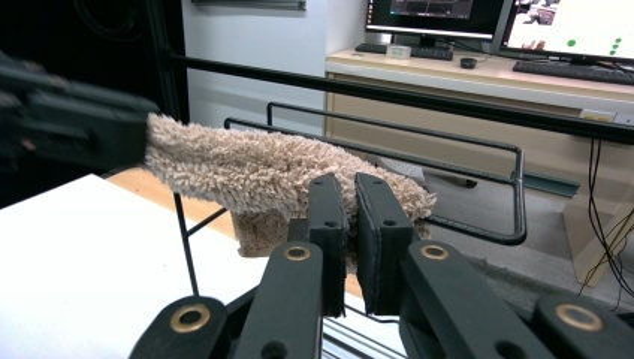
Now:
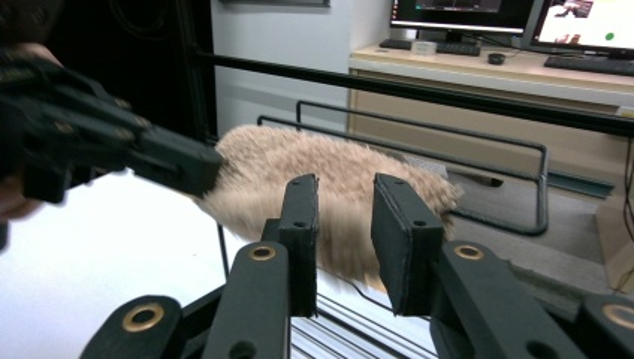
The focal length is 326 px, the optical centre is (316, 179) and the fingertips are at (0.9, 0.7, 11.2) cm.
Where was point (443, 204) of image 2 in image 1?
[417, 210]
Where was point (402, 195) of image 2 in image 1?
[378, 194]
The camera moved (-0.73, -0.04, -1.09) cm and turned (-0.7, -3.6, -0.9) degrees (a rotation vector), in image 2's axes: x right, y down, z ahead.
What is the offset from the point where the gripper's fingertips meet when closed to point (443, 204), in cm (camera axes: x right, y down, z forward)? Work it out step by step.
In image 1: (417, 210)
Lens distortion: small
Without the rotation = (417, 210) rotated by (0.7, 3.6, 0.9) degrees = (439, 208)
Parallax in x = 439 - 443 = -4 px, too small to triangulate
Depth ~ 11.9 cm
Right of the camera = (x - centre x) * depth / focal length = (443 - 316) * 11.9 / 326 = 4.6 cm
Down from the camera = (y - centre y) * depth / focal length = (204 - 179) * 11.9 / 326 = 0.9 cm
From the fingertips = (right, down, depth) - fingertips = (4.6, 0.9, 11.9) - (0.9, 0.7, 11.2) = (3.7, 0.2, 0.7) cm
If I closed now, would that point be between the fingertips? maybe
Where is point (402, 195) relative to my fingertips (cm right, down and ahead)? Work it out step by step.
In image 1: (378, 194)
Lens distortion: small
Without the rotation = (378, 194) rotated by (0.7, 3.6, 0.9) degrees = (399, 191)
Parallax in y = 191 - 195 = -4 px, too small to triangulate
Depth ~ 8.8 cm
Right of the camera = (x - centre x) * depth / focal length = (402 - 316) * 8.8 / 326 = 2.3 cm
Down from the camera = (y - centre y) * depth / focal length = (195 - 179) * 8.8 / 326 = 0.4 cm
From the fingertips = (right, down, depth) - fingertips = (2.3, 0.4, 8.8) - (0.9, 0.7, 11.2) = (1.4, -0.3, -2.4) cm
If I closed now, would that point be between the fingertips? yes
